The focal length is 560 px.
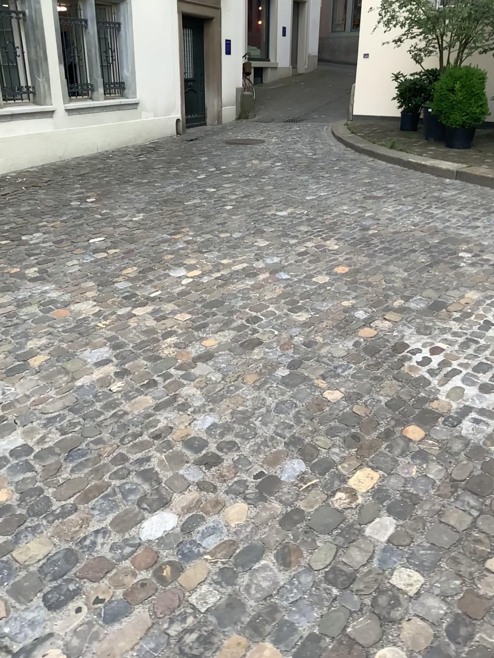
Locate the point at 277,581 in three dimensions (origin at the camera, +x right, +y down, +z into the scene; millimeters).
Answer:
(92, 759, 1685)

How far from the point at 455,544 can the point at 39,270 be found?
327 cm

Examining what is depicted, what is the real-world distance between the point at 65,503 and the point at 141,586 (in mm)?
466

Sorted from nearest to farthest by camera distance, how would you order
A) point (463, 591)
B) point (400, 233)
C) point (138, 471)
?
point (463, 591), point (138, 471), point (400, 233)

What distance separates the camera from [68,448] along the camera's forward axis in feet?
7.34

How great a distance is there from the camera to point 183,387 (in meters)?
2.63

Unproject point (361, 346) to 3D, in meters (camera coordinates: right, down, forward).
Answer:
(0.61, 0.09, 2.96)

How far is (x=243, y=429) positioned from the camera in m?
2.35

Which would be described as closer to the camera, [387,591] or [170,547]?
[387,591]

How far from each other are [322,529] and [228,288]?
2055mm

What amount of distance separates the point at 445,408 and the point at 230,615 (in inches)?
53.1

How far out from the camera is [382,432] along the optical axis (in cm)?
232

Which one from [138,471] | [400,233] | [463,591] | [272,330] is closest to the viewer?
[463,591]

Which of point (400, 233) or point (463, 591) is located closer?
point (463, 591)

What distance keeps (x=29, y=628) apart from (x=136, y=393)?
3.82ft

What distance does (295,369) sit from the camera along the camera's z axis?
276 cm

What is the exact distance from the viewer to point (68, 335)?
3.08m

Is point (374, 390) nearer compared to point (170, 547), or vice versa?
point (170, 547)

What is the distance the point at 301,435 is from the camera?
2.31m

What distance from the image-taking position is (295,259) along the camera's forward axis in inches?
163

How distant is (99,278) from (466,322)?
2.38m

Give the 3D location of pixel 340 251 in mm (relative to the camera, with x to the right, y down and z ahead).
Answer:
(723, -597, 4305)

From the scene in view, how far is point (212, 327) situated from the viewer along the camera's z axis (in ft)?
10.4
